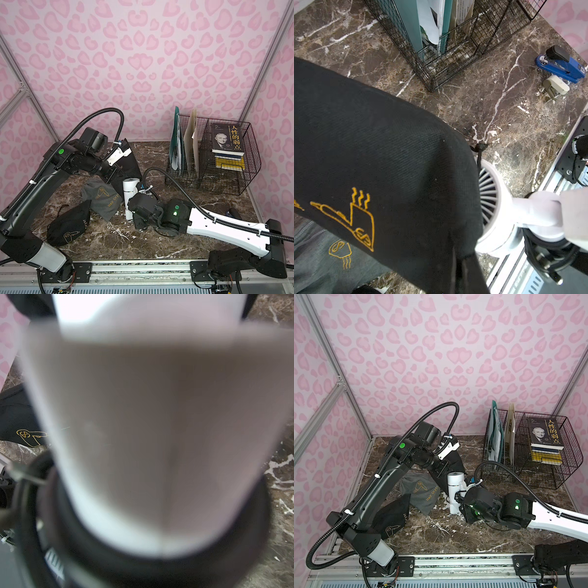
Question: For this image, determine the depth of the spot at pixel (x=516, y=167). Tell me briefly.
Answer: About 422 mm.

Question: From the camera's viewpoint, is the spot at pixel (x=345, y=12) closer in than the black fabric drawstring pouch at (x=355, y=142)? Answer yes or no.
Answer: no

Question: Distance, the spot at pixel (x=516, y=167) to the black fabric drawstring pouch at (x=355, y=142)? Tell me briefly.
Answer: They're about 407 mm apart.

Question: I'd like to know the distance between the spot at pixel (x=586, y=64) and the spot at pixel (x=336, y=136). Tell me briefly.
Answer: approx 719 mm

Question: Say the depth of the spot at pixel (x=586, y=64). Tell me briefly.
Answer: 500 mm or so.

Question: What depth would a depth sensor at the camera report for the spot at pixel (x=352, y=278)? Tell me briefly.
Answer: 310 mm or so.

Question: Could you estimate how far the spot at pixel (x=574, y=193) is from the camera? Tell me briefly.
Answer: Estimated at 98 mm.

